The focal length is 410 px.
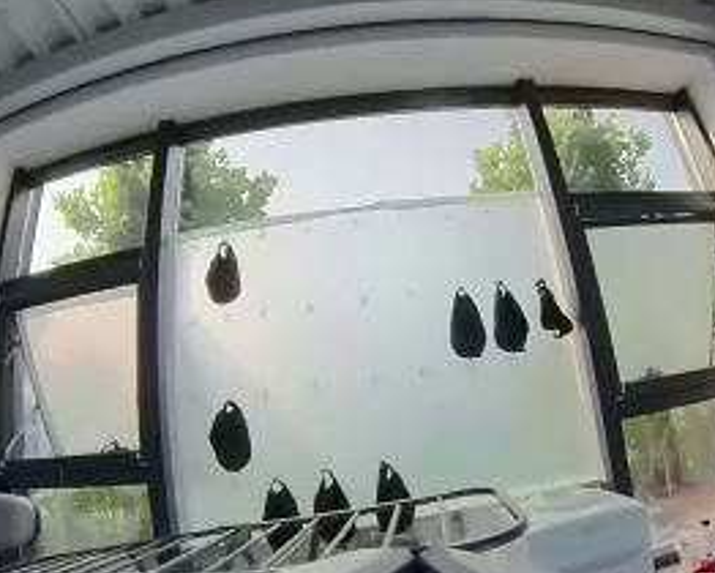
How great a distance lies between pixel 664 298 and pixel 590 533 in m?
1.214

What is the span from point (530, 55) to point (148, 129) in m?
1.769

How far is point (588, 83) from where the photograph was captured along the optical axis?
5.718 feet

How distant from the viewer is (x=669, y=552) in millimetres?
1096

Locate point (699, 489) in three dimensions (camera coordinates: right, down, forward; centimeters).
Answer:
(144.4, 83.9, 124.2)

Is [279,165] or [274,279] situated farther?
[279,165]

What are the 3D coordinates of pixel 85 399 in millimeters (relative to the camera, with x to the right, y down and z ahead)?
(-1234, 468, 1681)

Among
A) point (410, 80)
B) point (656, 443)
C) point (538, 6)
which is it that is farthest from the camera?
point (410, 80)

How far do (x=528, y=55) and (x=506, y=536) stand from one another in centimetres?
184.5

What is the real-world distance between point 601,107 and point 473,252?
1079 mm

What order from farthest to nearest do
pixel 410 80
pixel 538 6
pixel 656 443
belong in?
pixel 410 80
pixel 538 6
pixel 656 443

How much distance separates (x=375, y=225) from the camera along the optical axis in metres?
1.685

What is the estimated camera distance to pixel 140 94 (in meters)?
1.677

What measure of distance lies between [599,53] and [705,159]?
746mm

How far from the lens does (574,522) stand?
70.9 cm

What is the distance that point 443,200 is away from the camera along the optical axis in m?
1.690

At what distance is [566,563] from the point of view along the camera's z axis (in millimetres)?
684

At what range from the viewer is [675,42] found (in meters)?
1.490

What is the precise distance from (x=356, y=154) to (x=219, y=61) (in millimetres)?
685

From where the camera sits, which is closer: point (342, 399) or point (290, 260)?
point (342, 399)

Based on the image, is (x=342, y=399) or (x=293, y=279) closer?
(x=342, y=399)

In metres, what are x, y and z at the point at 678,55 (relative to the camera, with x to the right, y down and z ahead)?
(1.444, -1.156, 1.492)

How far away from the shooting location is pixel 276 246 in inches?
66.90
